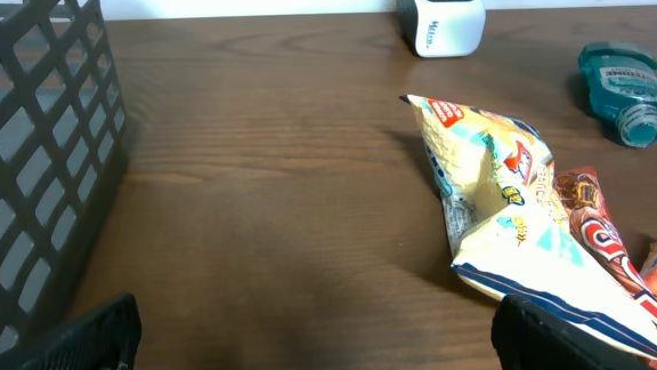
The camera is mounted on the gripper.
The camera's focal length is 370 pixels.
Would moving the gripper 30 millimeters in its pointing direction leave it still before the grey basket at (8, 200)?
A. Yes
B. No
A
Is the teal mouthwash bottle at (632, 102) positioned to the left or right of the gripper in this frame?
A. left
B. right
B
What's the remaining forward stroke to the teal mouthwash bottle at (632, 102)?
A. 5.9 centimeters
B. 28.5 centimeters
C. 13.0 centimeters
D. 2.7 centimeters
B
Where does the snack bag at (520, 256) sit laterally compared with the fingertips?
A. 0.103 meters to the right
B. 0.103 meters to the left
A
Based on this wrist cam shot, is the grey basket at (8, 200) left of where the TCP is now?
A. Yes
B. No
A
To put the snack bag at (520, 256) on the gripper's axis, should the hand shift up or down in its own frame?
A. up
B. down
B
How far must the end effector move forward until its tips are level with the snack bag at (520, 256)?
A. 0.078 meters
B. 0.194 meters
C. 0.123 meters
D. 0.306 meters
A
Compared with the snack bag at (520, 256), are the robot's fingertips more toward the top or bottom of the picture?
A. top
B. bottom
B
